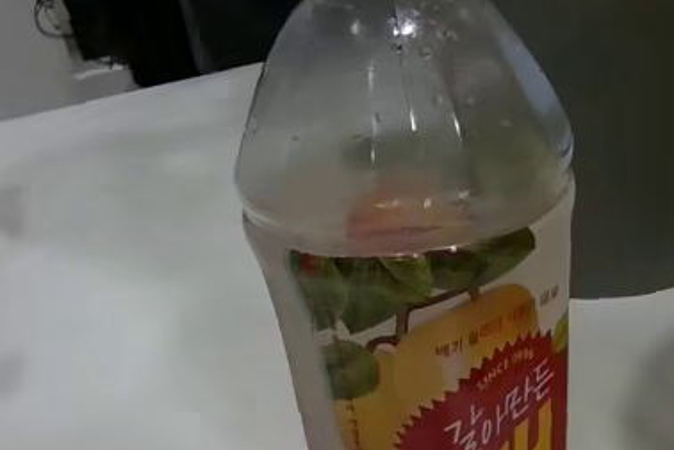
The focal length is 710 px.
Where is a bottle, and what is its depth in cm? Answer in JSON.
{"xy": [407, 197], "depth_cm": 11.6}
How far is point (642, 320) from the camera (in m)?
0.337
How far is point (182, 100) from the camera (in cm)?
77.3
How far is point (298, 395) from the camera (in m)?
0.154
